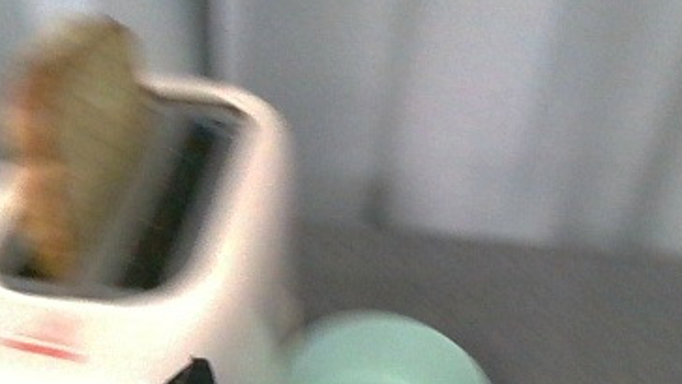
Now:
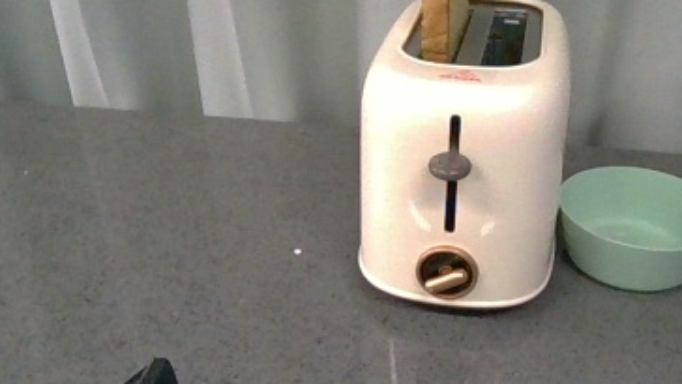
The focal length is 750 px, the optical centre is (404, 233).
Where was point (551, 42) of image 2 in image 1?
[239, 219]
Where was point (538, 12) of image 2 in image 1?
[250, 123]
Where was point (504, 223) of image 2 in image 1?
out of view
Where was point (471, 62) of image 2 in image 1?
[101, 270]
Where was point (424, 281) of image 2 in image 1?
out of view
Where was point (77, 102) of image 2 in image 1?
out of view
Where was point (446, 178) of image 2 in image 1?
out of view
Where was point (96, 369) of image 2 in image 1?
out of view
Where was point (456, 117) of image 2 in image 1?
out of view
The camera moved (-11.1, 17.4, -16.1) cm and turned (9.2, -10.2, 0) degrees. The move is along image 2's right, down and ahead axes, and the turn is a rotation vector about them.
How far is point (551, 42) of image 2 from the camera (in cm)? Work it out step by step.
Match in image 1: (239, 219)
Lens distortion: small
With the camera's turn undone = (239, 219) rotated by (-9.2, 10.2, 0) degrees = (374, 339)
Shift in y = 339 - 42 = 297 px
Pixels from centre = 339 - 233 = 106 px
Depth = (focal length × move down - pixels from centre × move ahead) / shift = (750 × 17.4 - 106 × (-16.1)) / 297 = (13050 - (-1706.6)) / 297 = 14756.6 / 297 = 49.7 cm
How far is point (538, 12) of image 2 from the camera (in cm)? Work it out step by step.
Match in image 1: (250, 123)
Lens distortion: small
With the camera's turn undone = (250, 123) rotated by (-9.2, 10.2, 0) degrees = (387, 245)
Shift in y = 245 - 12 = 233 px
Pixels from centre = 245 - 233 = 12 px
Depth = (focal length × move down - pixels from centre × move ahead) / shift = (750 × 17.4 - 12 × (-16.1)) / 233 = (13050 - (-193.2)) / 233 = 13243.2 / 233 = 56.8 cm
